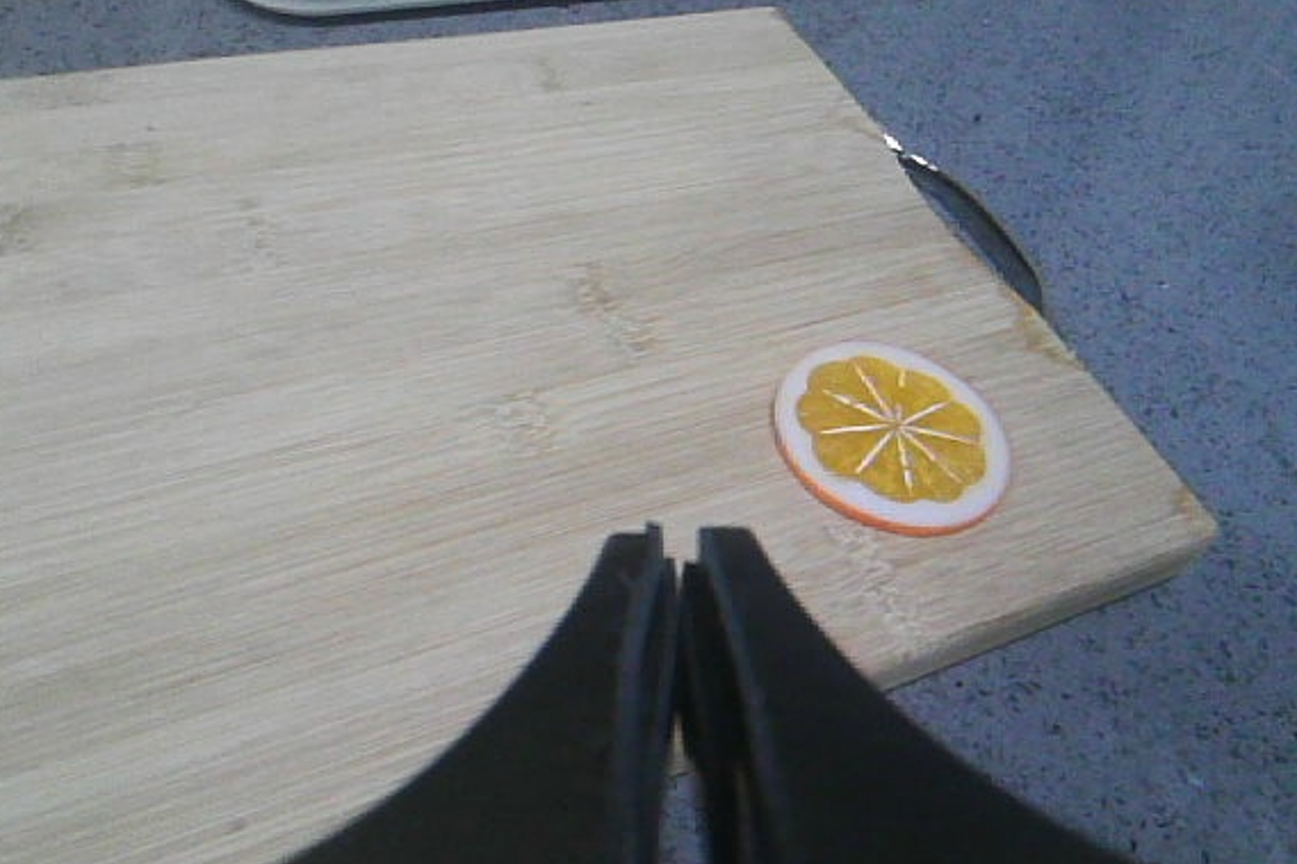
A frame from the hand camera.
Camera-to-orange located at x=887, y=434 range?
[A] 5.0 inches [B] 22.9 inches [C] 49.1 inches [D] 10.6 inches
[D]

distance from the orange located at x=887, y=434 to the wooden cutting board located at x=336, y=336?
[A] 10.9 inches [B] 2.6 inches [C] 5.3 inches
[C]

How much distance separates the camera from the wooden cutting board located at x=336, y=336?
[A] 10.6 inches [B] 17.1 inches
[A]

4 inches of clearance, enough for the orange located at x=887, y=434?
[A] Yes [B] No
[A]

